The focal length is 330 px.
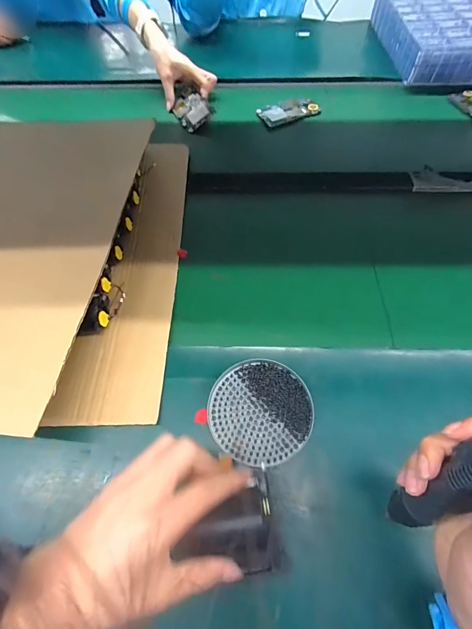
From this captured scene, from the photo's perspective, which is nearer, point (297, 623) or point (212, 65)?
point (297, 623)

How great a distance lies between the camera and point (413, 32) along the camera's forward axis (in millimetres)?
701

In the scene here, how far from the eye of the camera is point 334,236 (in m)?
0.635

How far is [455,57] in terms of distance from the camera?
676 mm

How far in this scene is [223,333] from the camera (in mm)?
447

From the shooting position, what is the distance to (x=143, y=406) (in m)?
0.379

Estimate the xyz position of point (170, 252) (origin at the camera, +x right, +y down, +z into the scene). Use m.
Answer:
(-0.100, -0.094, 0.506)

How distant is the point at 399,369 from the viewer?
0.393m

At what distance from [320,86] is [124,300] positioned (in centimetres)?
67.6

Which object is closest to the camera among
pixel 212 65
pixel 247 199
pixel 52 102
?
pixel 247 199

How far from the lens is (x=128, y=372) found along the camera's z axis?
0.404 meters

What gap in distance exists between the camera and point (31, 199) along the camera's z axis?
1.847ft

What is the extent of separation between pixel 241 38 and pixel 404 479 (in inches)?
45.63

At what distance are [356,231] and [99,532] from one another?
1.950ft

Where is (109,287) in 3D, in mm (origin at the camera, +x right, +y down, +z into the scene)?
(-176, -37, 463)

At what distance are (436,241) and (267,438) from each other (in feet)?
1.683

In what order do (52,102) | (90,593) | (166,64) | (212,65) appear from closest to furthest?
1. (90,593)
2. (166,64)
3. (52,102)
4. (212,65)

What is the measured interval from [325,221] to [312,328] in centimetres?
25.7

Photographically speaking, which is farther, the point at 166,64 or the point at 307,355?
the point at 166,64

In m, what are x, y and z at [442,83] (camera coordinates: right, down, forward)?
(0.446, -0.498, 0.717)

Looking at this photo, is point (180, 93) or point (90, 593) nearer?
point (90, 593)

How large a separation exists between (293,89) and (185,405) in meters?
0.742

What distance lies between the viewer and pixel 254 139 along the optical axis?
31.91 inches
